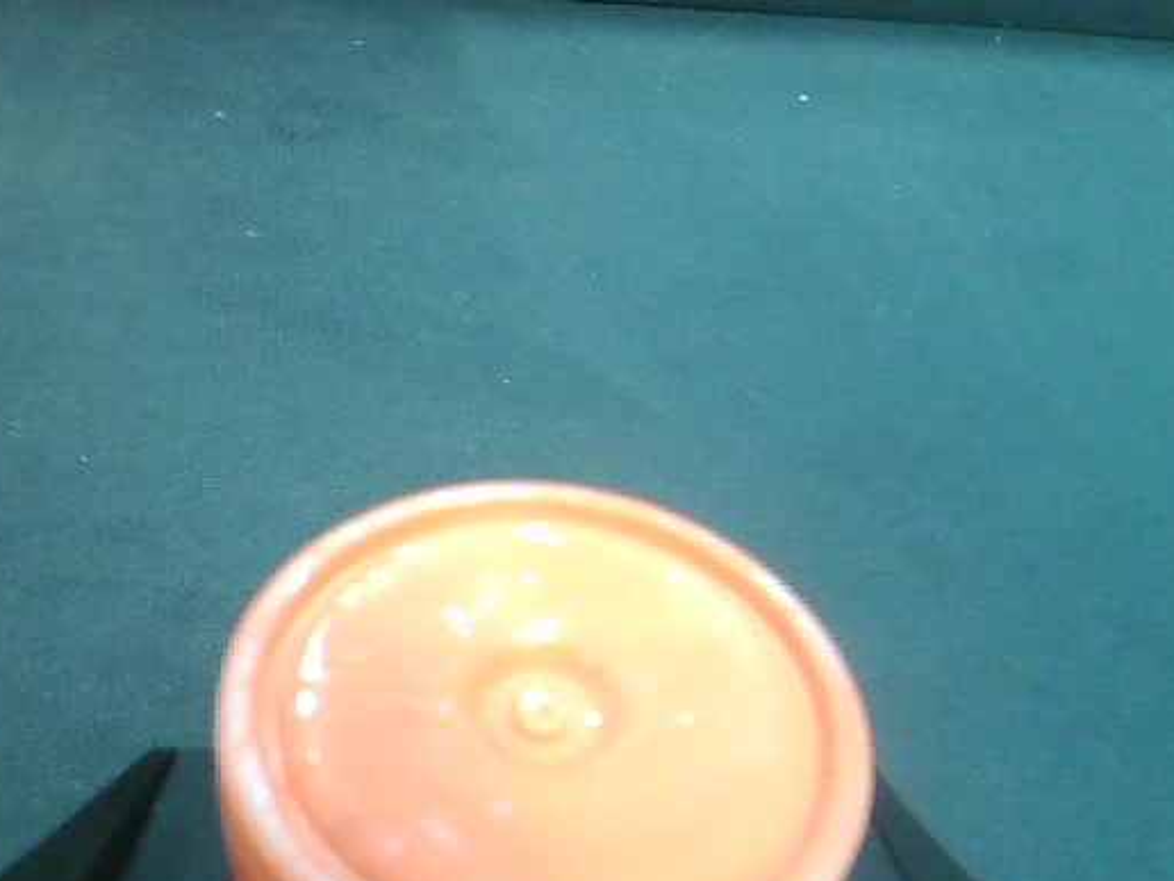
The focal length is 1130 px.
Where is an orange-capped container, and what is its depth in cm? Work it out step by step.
Pixel: (544, 750)
Edges: (221, 787), (870, 787)
Size in pixels = 870 − 221 = 649 px
Physical size ≈ 4.6 cm
Depth = focal length × physical size / size in pixels = 1130 × 4.6 / 649 = 8.0 cm
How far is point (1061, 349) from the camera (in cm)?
64.9
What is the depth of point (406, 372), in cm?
57.6
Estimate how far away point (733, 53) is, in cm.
81.7
